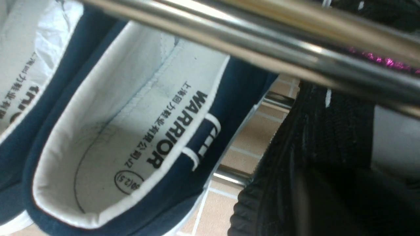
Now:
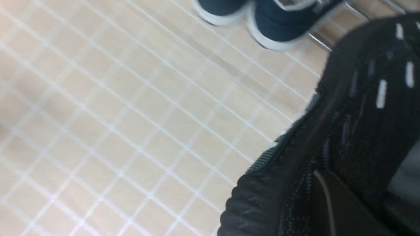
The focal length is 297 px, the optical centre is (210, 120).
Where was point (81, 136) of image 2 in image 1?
out of view
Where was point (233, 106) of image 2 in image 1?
out of view
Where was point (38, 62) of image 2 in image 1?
out of view
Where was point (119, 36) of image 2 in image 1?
out of view
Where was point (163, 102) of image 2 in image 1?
out of view
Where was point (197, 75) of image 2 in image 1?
out of view
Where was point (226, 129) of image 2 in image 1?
out of view
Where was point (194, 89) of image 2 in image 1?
out of view
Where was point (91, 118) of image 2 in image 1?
out of view
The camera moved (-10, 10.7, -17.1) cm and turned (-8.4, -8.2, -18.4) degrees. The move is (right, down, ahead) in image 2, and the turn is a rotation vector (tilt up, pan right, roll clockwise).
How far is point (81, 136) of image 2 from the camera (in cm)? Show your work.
In image 1: out of view, so can't triangulate
Depth ≈ 39.9 cm
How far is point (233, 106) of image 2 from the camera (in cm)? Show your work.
In image 1: out of view, so can't triangulate
Depth ≈ 41.0 cm
